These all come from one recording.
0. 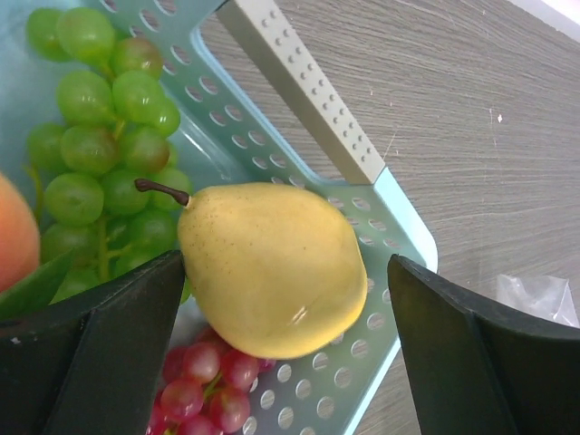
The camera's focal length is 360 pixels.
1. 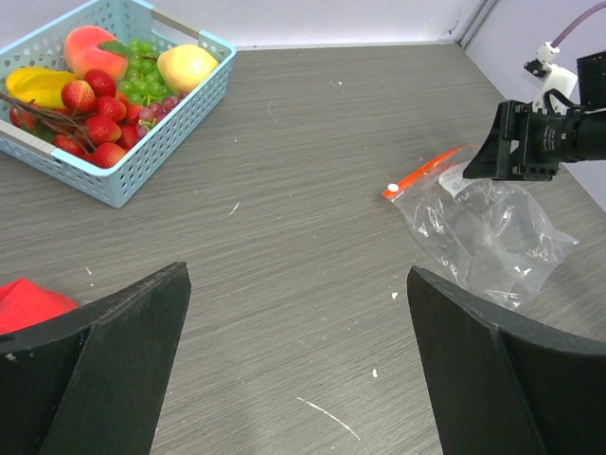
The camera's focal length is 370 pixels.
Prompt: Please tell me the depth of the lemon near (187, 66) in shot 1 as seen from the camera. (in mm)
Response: 510

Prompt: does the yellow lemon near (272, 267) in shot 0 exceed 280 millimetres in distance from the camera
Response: No.

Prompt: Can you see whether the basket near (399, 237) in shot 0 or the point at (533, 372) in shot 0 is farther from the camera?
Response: basket near (399, 237) in shot 0

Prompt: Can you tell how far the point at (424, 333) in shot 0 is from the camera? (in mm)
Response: 108

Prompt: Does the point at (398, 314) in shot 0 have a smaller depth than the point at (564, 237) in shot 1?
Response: Yes.

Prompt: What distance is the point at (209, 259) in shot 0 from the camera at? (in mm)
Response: 134

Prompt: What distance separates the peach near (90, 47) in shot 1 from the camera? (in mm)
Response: 479

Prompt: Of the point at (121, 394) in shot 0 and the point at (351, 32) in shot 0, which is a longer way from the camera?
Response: point at (351, 32) in shot 0

